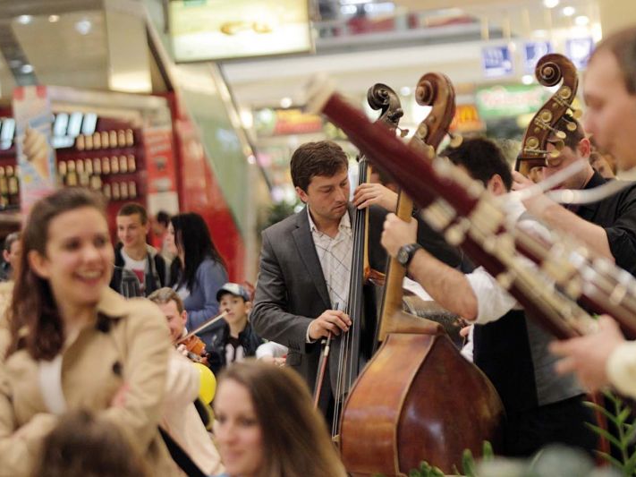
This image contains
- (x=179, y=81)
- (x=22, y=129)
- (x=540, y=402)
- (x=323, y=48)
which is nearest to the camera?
(x=540, y=402)

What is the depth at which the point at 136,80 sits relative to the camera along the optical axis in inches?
451

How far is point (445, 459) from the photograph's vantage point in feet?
9.94

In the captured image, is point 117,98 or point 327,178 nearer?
point 327,178

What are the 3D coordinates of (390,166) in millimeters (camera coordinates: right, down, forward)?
(147, -146, 2210)

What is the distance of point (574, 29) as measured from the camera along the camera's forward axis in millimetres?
15533

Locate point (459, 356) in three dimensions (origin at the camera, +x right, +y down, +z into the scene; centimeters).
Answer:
(41, 34, 312)

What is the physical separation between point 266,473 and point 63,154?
10876 millimetres

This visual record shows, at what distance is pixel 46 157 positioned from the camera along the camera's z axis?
999 centimetres

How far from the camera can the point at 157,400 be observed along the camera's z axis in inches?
94.7

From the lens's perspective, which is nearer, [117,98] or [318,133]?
[117,98]

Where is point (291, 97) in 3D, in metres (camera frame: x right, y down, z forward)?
(-0.57, -3.01, 23.15)

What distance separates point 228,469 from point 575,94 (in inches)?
62.5

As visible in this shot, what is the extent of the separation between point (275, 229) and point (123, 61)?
7.30m

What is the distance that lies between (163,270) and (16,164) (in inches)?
260

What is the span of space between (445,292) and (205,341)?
361 cm

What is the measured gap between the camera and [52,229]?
99.5 inches

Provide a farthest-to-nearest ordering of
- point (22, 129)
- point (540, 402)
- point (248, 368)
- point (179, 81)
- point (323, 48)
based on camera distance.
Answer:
point (323, 48) → point (179, 81) → point (22, 129) → point (540, 402) → point (248, 368)

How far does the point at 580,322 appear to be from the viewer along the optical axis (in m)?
2.11

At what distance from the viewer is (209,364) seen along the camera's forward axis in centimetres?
604

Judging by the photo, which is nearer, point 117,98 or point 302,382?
point 302,382

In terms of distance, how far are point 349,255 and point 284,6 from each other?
4907 mm

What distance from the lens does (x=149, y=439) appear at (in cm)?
246
